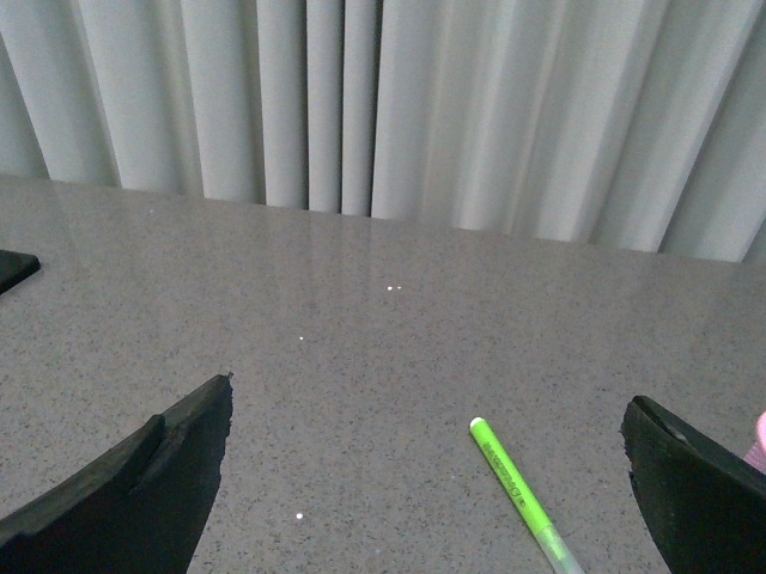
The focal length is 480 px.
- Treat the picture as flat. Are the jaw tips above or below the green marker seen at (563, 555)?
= above
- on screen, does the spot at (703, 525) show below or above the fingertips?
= below
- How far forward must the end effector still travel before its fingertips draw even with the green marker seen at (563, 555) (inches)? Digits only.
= 3.9
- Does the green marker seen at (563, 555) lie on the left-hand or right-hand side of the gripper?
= right
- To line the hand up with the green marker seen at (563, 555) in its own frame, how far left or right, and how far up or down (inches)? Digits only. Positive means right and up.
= 4.1, -8.8
